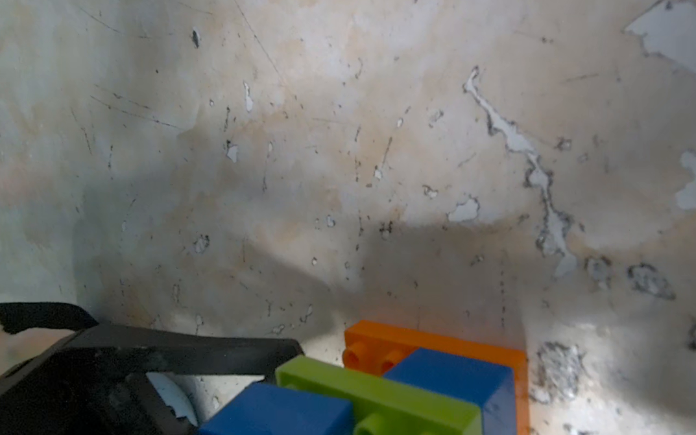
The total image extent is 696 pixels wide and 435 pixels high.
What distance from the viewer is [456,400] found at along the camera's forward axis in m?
0.100

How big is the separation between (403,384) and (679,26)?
97 mm

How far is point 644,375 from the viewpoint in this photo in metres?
0.095

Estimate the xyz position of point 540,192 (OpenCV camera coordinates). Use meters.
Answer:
(0.050, -0.006, 0.107)

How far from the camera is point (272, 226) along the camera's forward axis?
184 mm

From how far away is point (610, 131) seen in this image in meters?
0.094

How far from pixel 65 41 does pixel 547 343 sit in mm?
295

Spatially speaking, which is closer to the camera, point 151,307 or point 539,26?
point 539,26

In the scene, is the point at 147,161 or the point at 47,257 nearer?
the point at 147,161

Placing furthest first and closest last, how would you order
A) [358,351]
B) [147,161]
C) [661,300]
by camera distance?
[147,161] > [358,351] > [661,300]

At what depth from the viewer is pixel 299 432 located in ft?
0.327

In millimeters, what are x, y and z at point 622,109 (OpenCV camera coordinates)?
(62, -23, 92)

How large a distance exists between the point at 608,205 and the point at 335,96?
0.298 feet

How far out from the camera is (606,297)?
99mm

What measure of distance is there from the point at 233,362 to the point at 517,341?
0.298 ft

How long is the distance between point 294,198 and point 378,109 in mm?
51

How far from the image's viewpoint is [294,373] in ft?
0.388

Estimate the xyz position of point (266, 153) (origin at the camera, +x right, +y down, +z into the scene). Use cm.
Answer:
(-2.9, -2.2, 17.8)

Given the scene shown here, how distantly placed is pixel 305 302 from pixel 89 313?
23.5 cm

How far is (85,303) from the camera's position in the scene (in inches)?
13.53

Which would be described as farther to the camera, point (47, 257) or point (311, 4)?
point (47, 257)

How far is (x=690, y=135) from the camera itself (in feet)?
0.274

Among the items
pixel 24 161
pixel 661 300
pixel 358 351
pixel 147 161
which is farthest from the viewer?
pixel 24 161
